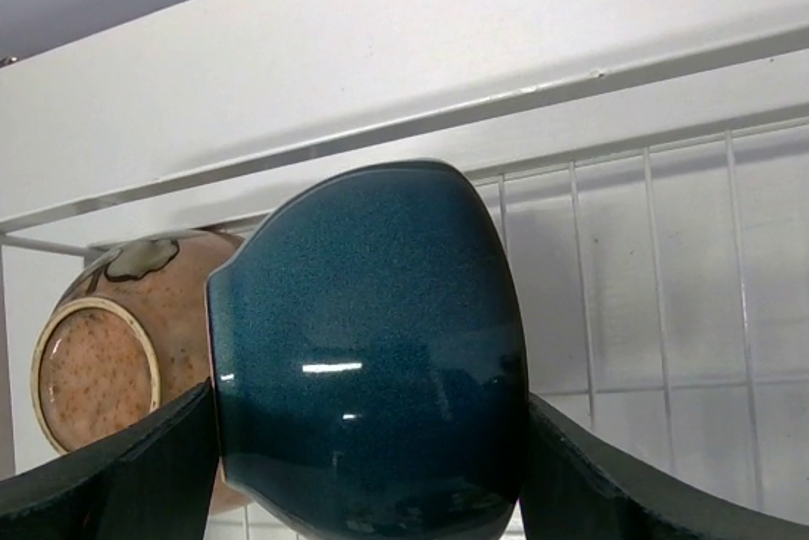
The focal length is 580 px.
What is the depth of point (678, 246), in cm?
24.2
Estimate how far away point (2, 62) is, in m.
0.41
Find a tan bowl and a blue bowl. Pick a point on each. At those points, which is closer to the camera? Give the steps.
Tan bowl: at (121, 347), depth ~ 21.1 cm
Blue bowl: at (365, 318), depth ~ 12.4 cm
Comparison: 12.4 < 21.1
Answer: blue bowl
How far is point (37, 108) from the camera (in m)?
0.38
